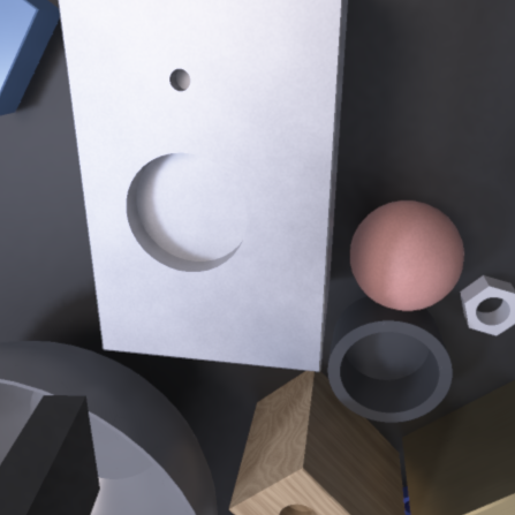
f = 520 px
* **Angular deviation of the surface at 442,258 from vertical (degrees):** 53
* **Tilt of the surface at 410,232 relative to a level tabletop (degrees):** 47
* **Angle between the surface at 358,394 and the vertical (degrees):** 3
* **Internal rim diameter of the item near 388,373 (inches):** 1.5
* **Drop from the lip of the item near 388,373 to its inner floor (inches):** 0.8
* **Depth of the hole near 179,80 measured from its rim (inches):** 0.2
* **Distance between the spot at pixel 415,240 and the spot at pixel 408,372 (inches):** 3.1
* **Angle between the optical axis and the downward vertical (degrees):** 25
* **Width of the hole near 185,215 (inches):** 1.4
